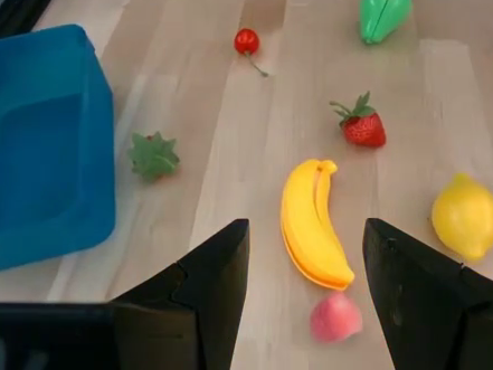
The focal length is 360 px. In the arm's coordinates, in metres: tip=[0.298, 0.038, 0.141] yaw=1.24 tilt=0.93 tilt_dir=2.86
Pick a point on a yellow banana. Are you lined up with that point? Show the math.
Yellow banana: pixel (314, 224)
Spot straight below the gripper: (307, 325)
Offset right in the picture: about 0.008 m
Offset up in the picture: about 0.058 m
Picture right, in the arm's axes = (cos(yaw), sin(yaw)) = (cos(1.24), sin(1.24)) = (0.325, 0.946)
Picture up, in the arm's axes = (-sin(yaw), cos(yaw)) = (-0.946, 0.325)
Move = offset right * picture right + offset up * picture up = 0.008 * (0.325, 0.946) + 0.058 * (-0.946, 0.325) = (-0.052, 0.026) m
New position = tip + move = (0.298, 0.038) + (-0.052, 0.026) = (0.246, 0.064) m
Distance to move = sqrt((-0.052)^2 + 0.026^2) = 0.058 m
Lined up (within 0.02 m)? 0.058 >= 0.02, so no
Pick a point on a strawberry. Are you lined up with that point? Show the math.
Strawberry: pixel (362, 125)
Spot straight below the gripper: (307, 325)
Offset right in the picture: about 0.051 m
Offset up in the picture: about 0.143 m
Picture right, in the arm's axes = (cos(yaw), sin(yaw)) = (cos(1.24), sin(1.24)) = (0.325, 0.946)
Picture up, in the arm's axes = (-sin(yaw), cos(yaw)) = (-0.946, 0.325)
Move = offset right * picture right + offset up * picture up = 0.051 * (0.325, 0.946) + 0.143 * (-0.946, 0.325) = (-0.119, 0.095) m
New position = tip + move = (0.298, 0.038) + (-0.119, 0.095) = (0.179, 0.133) m
Distance to move = sqrt((-0.119)^2 + 0.095^2) = 0.152 m
Lined up (within 0.02 m)? 0.152 >= 0.02, so no
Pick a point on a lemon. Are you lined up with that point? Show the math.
Lemon: pixel (468, 216)
Spot straight below the gripper: (307, 325)
Offset right in the picture: about 0.105 m
Offset up in the picture: about 0.057 m
Picture right, in the arm's axes = (cos(yaw), sin(yaw)) = (cos(1.24), sin(1.24)) = (0.325, 0.946)
Picture up, in the arm's axes = (-sin(yaw), cos(yaw)) = (-0.946, 0.325)
Move = offset right * picture right + offset up * picture up = 0.105 * (0.325, 0.946) + 0.057 * (-0.946, 0.325) = (-0.020, 0.118) m
New position = tip + move = (0.298, 0.038) + (-0.020, 0.118) = (0.278, 0.156) m
Distance to move = sqrt((-0.020)^2 + 0.118^2) = 0.120 m
Lined up (within 0.02 m)? 0.120 >= 0.02, so no
